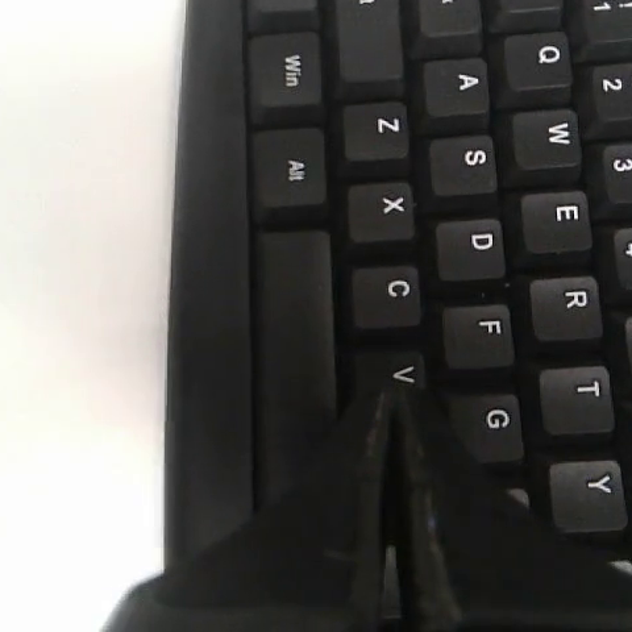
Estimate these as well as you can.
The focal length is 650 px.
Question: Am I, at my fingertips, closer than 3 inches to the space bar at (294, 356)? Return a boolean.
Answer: True

